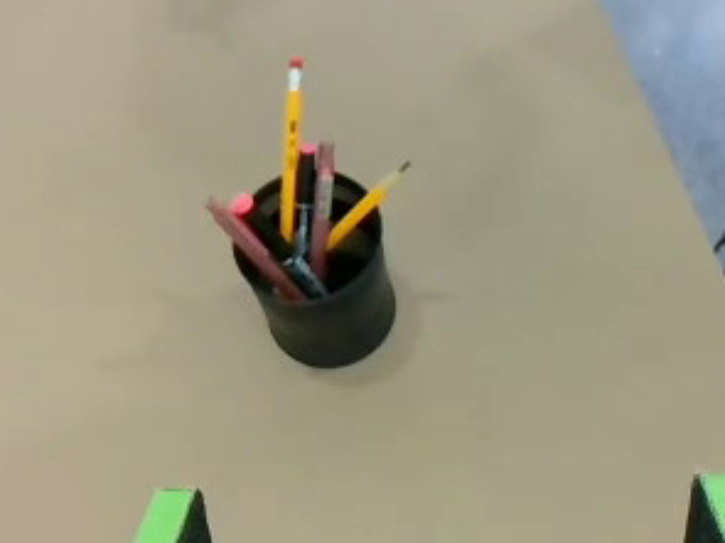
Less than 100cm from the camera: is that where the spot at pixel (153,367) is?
yes
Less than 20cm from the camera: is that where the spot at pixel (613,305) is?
no
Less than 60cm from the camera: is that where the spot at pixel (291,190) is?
yes
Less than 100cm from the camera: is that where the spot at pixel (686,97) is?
no
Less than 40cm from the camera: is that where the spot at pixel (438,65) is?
no
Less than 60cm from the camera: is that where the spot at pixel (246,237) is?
yes
